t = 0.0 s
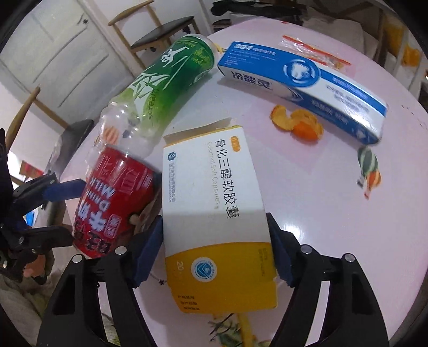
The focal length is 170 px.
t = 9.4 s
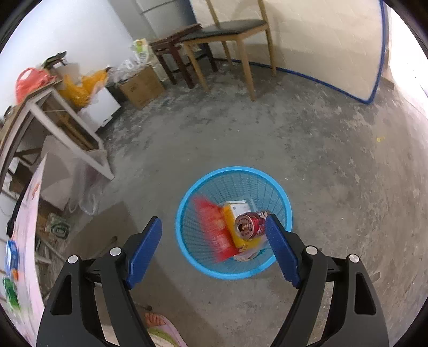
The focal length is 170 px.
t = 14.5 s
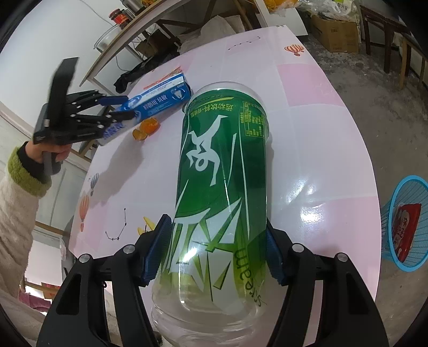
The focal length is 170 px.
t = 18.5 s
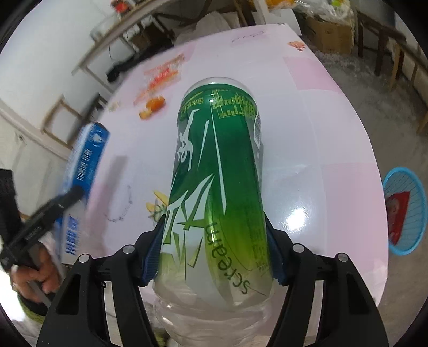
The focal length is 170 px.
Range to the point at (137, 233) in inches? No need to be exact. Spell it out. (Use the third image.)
Seven inches
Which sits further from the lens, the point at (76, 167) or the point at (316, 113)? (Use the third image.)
The point at (76, 167)
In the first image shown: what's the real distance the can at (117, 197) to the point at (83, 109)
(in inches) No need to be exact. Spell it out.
Sixty-four inches
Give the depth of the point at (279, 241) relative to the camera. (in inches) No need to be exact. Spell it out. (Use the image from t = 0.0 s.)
Three inches
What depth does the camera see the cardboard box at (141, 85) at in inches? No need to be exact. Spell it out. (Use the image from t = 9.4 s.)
Forty-two inches
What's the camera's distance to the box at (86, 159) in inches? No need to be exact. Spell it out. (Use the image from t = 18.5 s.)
Seven inches
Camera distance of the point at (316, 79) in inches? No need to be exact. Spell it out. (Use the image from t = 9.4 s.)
Twenty-nine inches
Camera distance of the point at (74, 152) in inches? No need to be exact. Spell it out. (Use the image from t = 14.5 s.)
Thirty-nine inches
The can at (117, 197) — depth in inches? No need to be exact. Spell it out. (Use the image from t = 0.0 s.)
Four inches
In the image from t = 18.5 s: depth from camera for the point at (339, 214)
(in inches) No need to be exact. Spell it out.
Four inches
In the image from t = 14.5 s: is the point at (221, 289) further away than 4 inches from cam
No
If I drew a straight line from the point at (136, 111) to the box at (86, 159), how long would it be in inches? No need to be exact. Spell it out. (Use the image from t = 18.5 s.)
Six inches
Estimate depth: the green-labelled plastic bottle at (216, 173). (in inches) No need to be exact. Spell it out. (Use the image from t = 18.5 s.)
Three inches
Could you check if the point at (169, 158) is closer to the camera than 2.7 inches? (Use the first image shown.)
No
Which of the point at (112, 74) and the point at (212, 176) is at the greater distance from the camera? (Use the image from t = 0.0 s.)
The point at (112, 74)
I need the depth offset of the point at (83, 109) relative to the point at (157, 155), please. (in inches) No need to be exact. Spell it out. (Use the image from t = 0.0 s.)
Thirty-six inches
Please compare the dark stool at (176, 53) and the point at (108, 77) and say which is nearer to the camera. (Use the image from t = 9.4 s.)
The dark stool at (176, 53)
